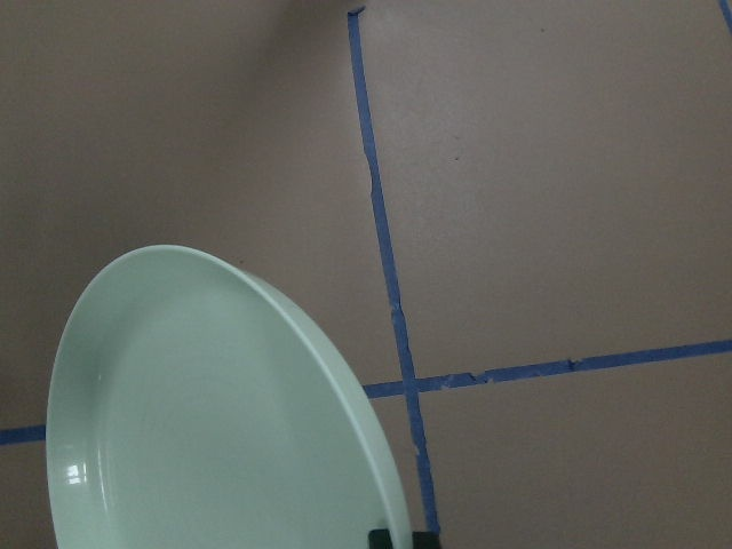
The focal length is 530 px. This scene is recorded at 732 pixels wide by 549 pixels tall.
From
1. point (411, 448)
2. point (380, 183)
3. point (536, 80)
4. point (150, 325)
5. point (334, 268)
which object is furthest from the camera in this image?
point (536, 80)

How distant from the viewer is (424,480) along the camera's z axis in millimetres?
371

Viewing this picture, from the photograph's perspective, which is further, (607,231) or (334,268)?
(607,231)

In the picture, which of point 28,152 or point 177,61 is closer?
point 28,152

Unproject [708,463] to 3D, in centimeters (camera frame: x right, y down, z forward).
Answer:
(25.7, 14.0, 39.8)

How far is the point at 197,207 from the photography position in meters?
0.415

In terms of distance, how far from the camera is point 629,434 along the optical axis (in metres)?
0.399

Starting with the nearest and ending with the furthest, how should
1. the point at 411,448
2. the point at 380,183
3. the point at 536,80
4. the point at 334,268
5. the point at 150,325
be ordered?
the point at 150,325 < the point at 411,448 < the point at 334,268 < the point at 380,183 < the point at 536,80

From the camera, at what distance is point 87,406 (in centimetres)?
24.6

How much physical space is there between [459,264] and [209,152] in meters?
0.221

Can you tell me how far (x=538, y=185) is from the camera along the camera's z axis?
0.457 metres

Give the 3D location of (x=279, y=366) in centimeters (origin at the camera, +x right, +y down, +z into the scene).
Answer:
(-3.1, 3.2, 19.2)

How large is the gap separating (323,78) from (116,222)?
21.1 cm

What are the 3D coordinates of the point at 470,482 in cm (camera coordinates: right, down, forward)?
(7.3, 14.4, 37.4)

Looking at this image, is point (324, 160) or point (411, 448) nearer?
point (411, 448)

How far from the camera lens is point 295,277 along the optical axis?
1.334ft

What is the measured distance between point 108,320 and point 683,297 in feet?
1.408

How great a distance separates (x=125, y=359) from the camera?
23.6cm

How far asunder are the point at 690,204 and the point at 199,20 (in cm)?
46.4

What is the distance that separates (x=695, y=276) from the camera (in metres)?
0.449

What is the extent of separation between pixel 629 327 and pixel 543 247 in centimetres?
9.2

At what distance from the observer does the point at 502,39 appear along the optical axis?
50.3cm

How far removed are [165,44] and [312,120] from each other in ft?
0.477
